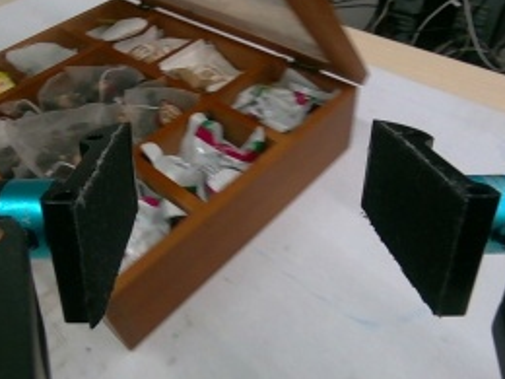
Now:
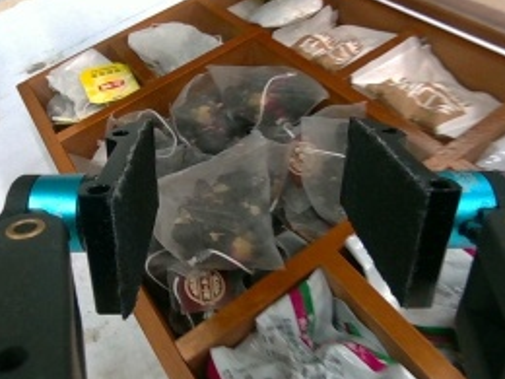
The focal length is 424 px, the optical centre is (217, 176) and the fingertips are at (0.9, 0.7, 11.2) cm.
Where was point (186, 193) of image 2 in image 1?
[45, 139]
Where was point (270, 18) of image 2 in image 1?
[111, 34]
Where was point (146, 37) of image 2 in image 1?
[20, 54]
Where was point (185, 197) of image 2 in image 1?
[44, 141]
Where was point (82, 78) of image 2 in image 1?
out of view
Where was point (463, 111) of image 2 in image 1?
[225, 79]
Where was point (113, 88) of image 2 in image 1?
out of view
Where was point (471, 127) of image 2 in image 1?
[224, 85]
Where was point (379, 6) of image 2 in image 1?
[184, 24]
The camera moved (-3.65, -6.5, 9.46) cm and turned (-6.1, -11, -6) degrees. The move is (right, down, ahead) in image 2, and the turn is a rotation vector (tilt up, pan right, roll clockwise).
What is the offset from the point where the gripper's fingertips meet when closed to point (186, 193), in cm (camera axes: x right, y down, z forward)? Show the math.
Same point in image 1: (45, 139)
Lens distortion: small
Corrected for the turn = (45, 139) rotated by (6.1, 11, 6) degrees = (139, 83)
Shift in y = 83 − 193 = -110 px
Pixels from centre = 83 − 176 = -93 px
Depth = (focal length × move down − pixels from centre × move ahead) ÷ shift = (424 × (-6.5) − (-93) × 9.46) ÷ (-110) = (-2756 − (-879.78)) ÷ (-110) = -1876.22 ÷ (-110) = 17.1 cm
Right of the camera = (x − centre x) × depth ÷ focal length = (186 − 217) × 17.1 ÷ 424 = -1.3 cm
Down from the camera = (y − centre y) × depth ÷ focal length = (193 − 176) × 17.1 ÷ 424 = 0.7 cm
Offset = (right, down, depth) − fingertips = (-1.3, 0.7, 17.1) − (0.9, 0.7, 11.2) = (-2.2, 0.0, 5.9) cm
Would the fingertips close on that exact spot? no
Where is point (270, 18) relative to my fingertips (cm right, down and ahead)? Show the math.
Same point in image 1: (111, 34)
Lens distortion: small
Corrected for the turn = (111, 34) rotated by (6.1, 11, 6) degrees = (210, -20)
Shift in x = 210 − 270 = -60 px
Pixels from centre = 210 − 217 = -7 px
Depth = (focal length × move right − pixels from centre × move ahead) ÷ shift = (424 × (-3.65) − (-7) × 9.46) ÷ (-60) = (-1547.6 − (-66.22)) ÷ (-60) = -1481.38 ÷ (-60) = 24.7 cm
Right of the camera = (x − centre x) × depth ÷ focal length = (270 − 217) × 24.7 ÷ 424 = 3.1 cm
Down from the camera = (y − centre y) × depth ÷ focal length = (18 − 176) × 24.7 ÷ 424 = -9.2 cm
Offset = (right, down, depth) − fingertips = (3.1, -9.2, 24.7) − (0.9, 0.7, 11.2) = (2.2, -9.9, 13.5) cm
Would the fingertips close on that exact spot? no
